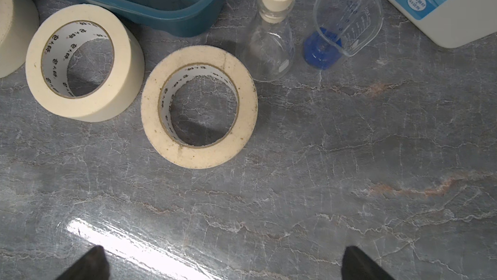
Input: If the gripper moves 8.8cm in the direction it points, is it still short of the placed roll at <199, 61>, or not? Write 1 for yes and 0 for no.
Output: 1
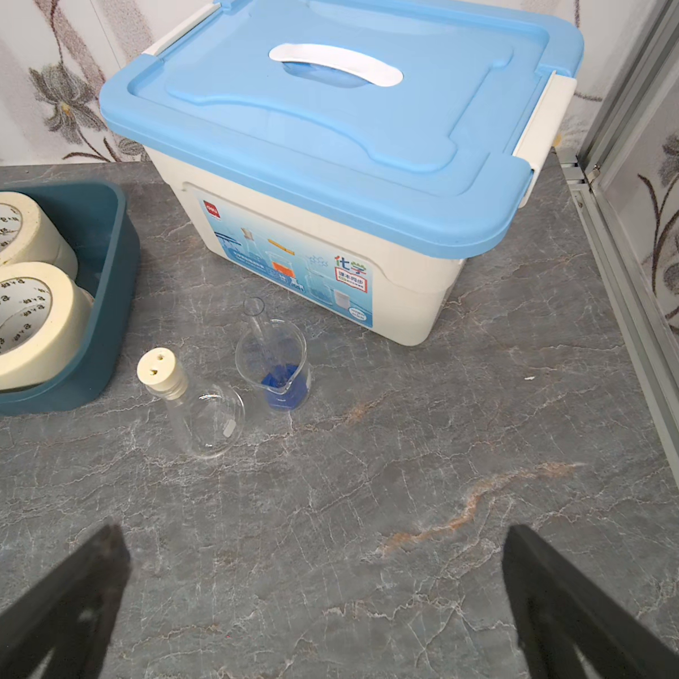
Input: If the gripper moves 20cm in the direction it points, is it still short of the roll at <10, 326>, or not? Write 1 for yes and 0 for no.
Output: 1
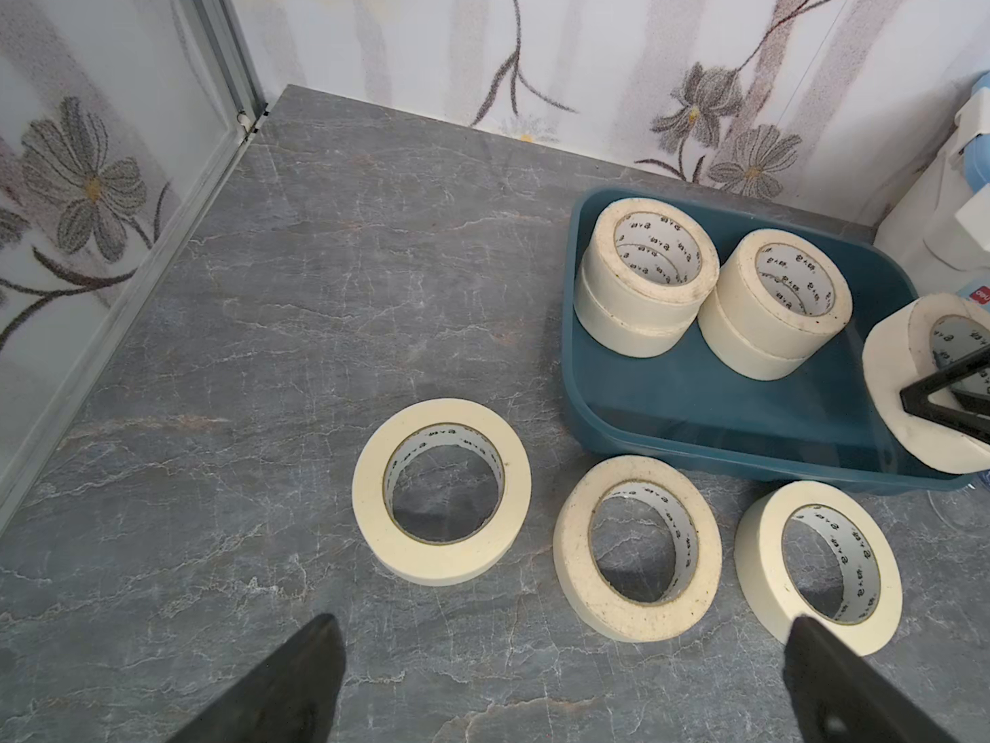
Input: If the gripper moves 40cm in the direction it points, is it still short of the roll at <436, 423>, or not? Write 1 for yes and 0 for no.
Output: 0
